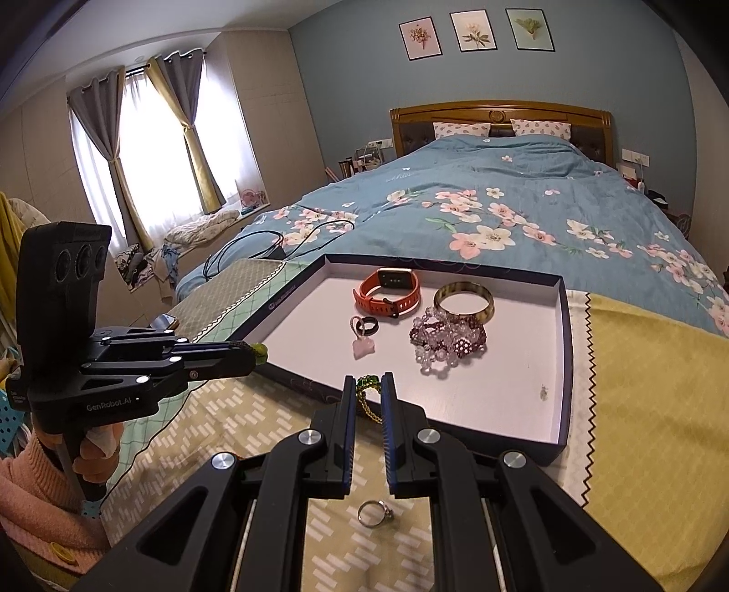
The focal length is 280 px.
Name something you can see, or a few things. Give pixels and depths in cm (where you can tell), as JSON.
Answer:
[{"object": "tray", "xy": [563, 364], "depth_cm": 17.7}, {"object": "cloth", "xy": [228, 424], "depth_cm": 21.5}, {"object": "green bead chain", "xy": [367, 381]}, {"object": "ring", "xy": [375, 512]}]

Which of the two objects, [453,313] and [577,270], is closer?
[453,313]

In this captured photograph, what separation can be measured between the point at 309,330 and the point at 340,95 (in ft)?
9.285

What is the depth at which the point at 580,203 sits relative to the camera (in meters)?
0.707

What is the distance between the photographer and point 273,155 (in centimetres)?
222.1

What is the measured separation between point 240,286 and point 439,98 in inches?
90.19

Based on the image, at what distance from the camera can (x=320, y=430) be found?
89 millimetres

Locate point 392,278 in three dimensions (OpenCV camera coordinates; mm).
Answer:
(30, -43, 317)

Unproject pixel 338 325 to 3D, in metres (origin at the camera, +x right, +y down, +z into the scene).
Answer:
(-0.029, 0.010, 0.295)

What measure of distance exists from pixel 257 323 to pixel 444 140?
1.967m

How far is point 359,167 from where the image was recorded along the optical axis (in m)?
2.322

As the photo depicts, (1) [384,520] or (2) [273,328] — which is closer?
(1) [384,520]

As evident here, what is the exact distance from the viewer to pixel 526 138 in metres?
1.333

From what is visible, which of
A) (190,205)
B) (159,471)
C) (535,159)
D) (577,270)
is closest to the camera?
(159,471)

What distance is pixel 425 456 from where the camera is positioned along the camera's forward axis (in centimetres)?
7.5

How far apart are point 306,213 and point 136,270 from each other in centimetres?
152.0

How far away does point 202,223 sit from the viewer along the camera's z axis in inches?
76.92

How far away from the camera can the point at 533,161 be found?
1.194 m
